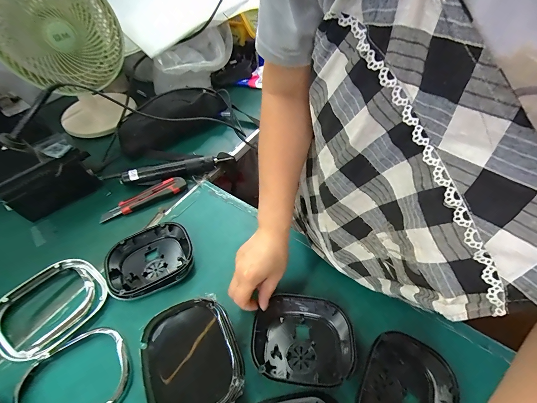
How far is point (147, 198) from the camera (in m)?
0.555
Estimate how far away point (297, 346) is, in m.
0.372
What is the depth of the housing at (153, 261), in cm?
46.7
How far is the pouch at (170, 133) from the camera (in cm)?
66.6
